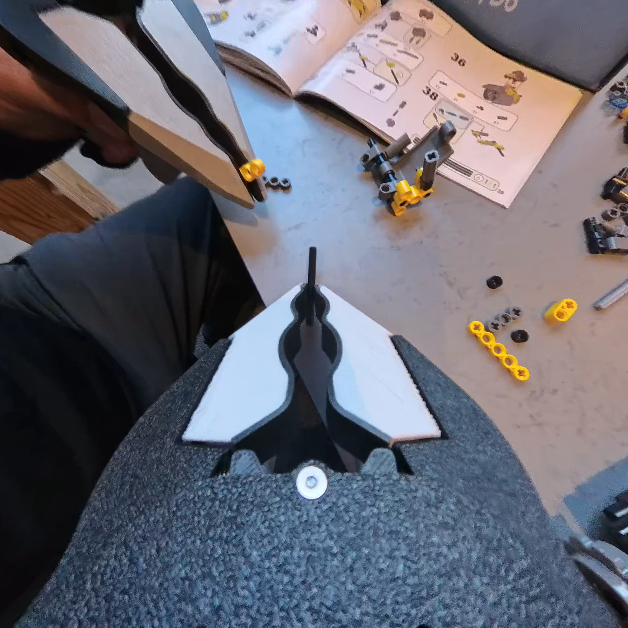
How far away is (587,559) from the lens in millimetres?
107

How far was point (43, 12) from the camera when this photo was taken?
0.104 metres

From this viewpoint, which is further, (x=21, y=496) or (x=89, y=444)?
(x=89, y=444)

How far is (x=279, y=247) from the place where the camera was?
0.177m

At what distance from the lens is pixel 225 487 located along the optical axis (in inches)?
1.99

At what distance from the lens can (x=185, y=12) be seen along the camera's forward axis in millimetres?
135

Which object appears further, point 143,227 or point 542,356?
point 143,227

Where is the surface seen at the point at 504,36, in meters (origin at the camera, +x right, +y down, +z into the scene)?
(0.150, -0.218, 0.207)

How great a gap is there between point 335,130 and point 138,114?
0.137 m

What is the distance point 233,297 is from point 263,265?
6.61 inches

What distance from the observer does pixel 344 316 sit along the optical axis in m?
0.108

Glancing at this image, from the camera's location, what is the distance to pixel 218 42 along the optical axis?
21.9cm

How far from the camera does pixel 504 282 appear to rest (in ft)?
0.534

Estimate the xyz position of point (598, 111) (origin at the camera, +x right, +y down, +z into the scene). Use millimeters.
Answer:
(212, -151, 196)

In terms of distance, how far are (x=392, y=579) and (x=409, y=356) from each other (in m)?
0.058

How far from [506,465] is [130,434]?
8.8 centimetres

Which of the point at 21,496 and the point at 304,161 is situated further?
the point at 304,161

